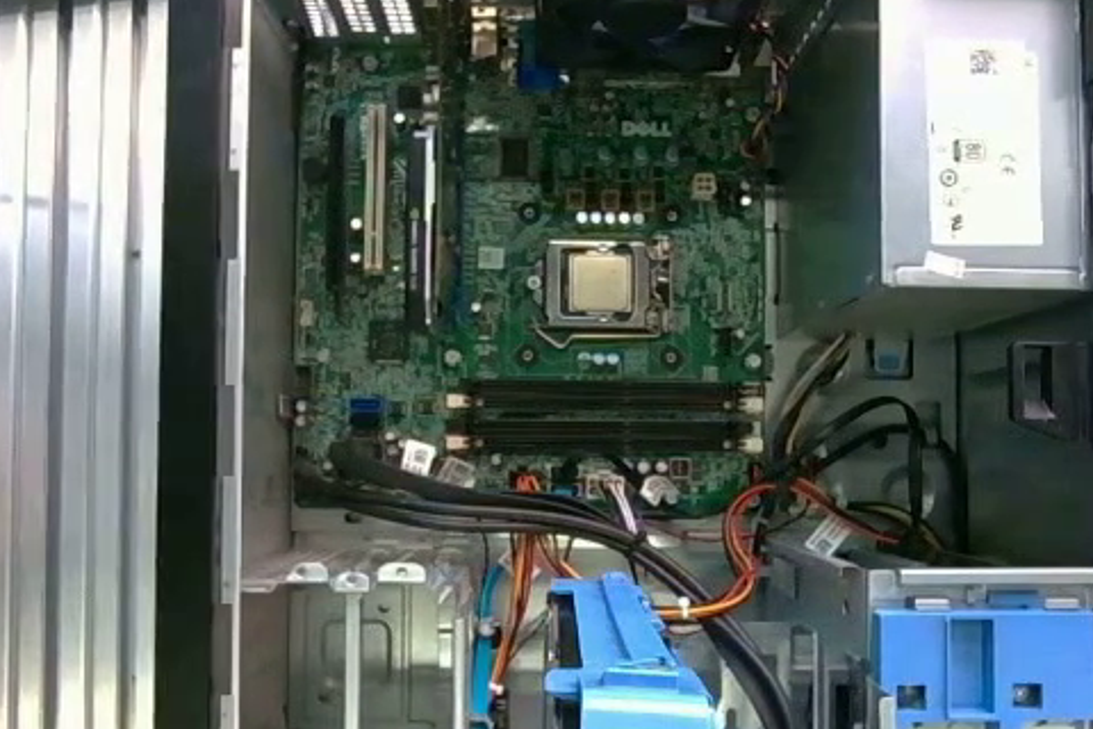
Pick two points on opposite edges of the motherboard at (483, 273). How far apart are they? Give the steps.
Real span ≈ 24.3 cm
Edges: (299, 260), (764, 295)
Span in the image = √((764 - 299)² + (295 - 260)²) = 466 px
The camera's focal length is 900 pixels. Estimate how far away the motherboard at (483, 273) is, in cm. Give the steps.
Depth = focal length · real span / span in the image = 900 · 24.3 / 466 = 46.9 cm
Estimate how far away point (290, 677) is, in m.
0.47
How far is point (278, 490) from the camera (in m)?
0.45
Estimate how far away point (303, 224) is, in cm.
46.5
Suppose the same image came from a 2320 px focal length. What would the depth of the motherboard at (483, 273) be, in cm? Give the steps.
Depth = focal length · real span / span in the image = 2320 · 24.3 / 466 = 121.0 cm
